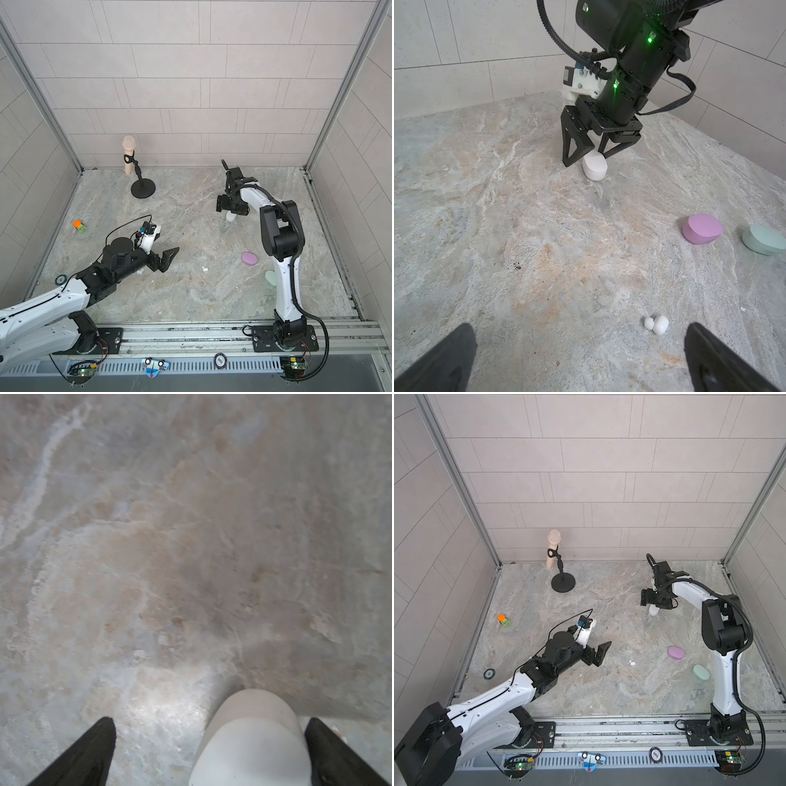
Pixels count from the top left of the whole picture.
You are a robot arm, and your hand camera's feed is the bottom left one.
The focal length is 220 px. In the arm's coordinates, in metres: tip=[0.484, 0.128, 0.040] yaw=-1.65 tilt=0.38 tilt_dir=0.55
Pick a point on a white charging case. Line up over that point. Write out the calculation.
White charging case: at (252, 741)
Going straight down, the gripper lands at: (211, 704)
Gap right in the picture ≈ 0.021 m
Gap up in the picture ≈ 0.008 m, after correcting for the viewing angle (in raw pixels, the point is below the landing spot)
Picture right, in the arm's axes = (cos(yaw), sin(yaw)) = (cos(-1.65), sin(-1.65)) = (-0.079, -0.997)
Picture up, in the arm's axes = (-sin(yaw), cos(yaw)) = (0.997, -0.079)
Move = gap right * picture right + gap up * picture up = 0.021 * (-0.079, -0.997) + 0.008 * (0.997, -0.079) = (0.006, -0.022) m
New position = tip + move = (0.484, 0.128) + (0.006, -0.022) = (0.490, 0.106) m
Distance to move = sqrt(0.006^2 + (-0.022)^2) = 0.023 m
Already lined up (within 0.02 m)? 0.023 >= 0.02, so no
